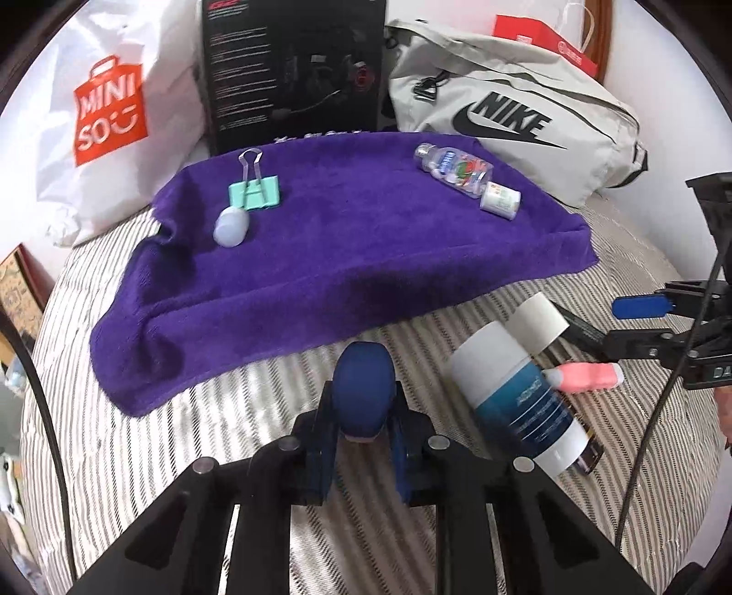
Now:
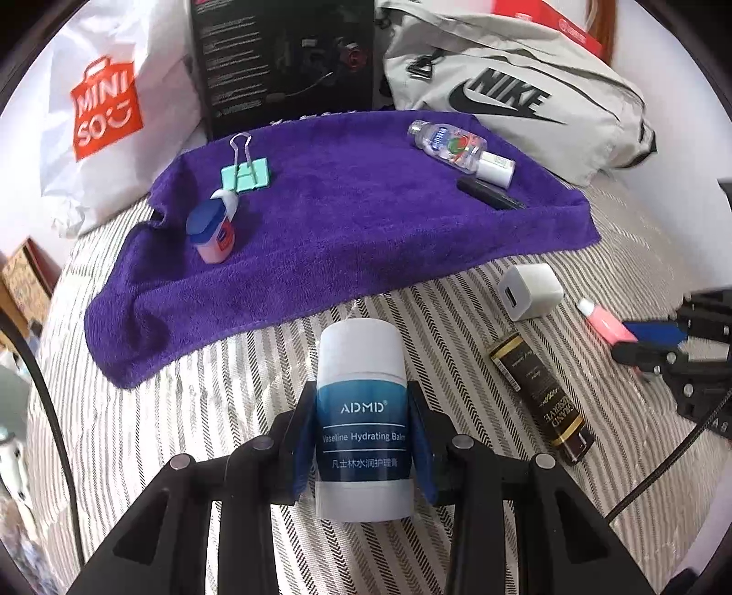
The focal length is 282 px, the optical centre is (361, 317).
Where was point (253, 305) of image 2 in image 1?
[275, 332]
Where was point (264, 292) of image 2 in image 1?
[289, 319]
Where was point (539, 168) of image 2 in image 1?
[541, 192]
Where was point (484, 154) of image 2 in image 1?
[489, 179]
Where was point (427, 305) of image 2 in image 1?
[448, 332]
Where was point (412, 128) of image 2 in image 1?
[419, 151]
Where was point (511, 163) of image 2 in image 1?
[517, 189]
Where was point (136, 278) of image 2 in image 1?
[146, 299]
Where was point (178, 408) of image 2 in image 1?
[195, 438]
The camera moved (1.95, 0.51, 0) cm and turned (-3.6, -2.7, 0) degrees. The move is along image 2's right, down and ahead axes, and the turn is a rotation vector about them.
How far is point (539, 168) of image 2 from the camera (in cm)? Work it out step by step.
Same point in image 1: (541, 192)
Lens distortion: too large to triangulate
Depth by eye ≈ 19.4 cm
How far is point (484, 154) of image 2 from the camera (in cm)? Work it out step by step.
Same point in image 1: (489, 179)
Lens distortion: too large to triangulate
Depth by eye ≈ 20.4 cm
